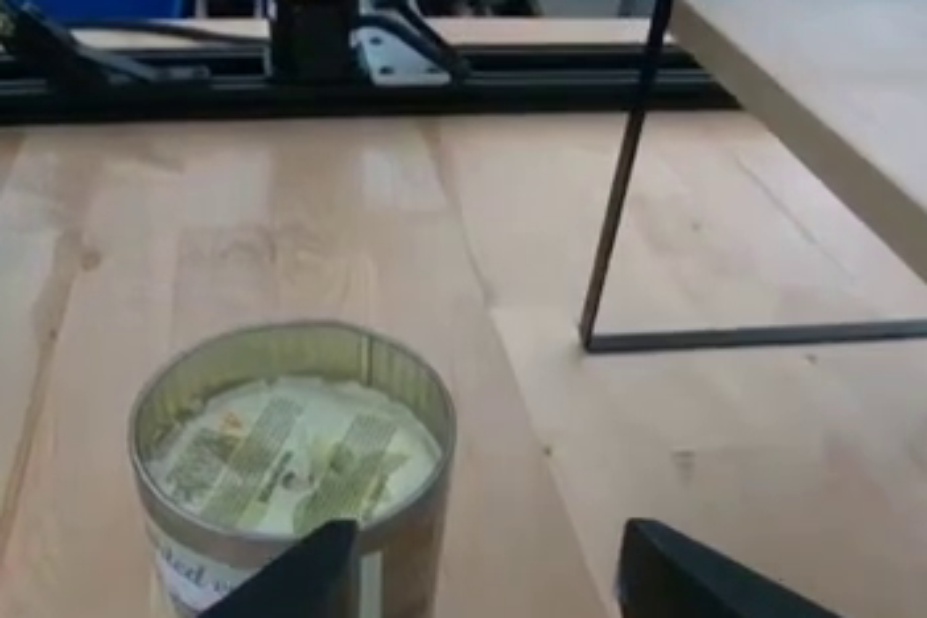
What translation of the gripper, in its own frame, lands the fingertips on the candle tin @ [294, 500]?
left by 3.7 centimeters, down by 3.7 centimeters and forward by 8.9 centimeters
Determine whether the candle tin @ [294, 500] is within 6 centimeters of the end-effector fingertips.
nope
